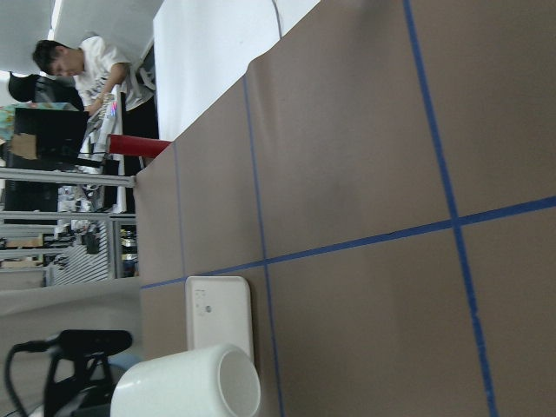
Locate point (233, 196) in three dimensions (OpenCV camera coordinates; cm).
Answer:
(-10.1, -2.3, 88.4)

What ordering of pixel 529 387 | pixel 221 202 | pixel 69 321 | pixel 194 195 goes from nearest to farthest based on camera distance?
1. pixel 529 387
2. pixel 221 202
3. pixel 194 195
4. pixel 69 321

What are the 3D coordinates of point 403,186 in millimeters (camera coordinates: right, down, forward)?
(161, -27, 521)

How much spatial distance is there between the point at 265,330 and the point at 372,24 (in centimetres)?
55.8

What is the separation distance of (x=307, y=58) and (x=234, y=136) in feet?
0.879

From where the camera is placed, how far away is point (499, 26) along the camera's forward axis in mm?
426

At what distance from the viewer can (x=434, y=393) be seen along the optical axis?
1.568 ft

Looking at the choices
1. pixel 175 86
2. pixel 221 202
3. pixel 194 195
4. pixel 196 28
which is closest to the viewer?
pixel 221 202

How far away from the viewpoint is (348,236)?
599 mm

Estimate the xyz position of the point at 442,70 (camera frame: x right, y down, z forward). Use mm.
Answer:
(195, -163, 480)

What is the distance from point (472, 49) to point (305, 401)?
0.575m

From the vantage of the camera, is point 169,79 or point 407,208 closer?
point 407,208

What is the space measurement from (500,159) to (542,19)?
140 millimetres

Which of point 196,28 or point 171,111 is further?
point 171,111

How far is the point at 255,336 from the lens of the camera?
31.47 inches

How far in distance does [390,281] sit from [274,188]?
30.4cm

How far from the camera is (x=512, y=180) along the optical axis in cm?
41.2

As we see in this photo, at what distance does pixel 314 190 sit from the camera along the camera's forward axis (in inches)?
26.13

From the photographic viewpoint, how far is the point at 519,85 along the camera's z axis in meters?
0.409

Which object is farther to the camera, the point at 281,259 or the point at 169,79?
the point at 169,79

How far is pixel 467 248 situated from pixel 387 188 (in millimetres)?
134

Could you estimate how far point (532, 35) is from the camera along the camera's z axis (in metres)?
0.399

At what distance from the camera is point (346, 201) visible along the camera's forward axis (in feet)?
1.981
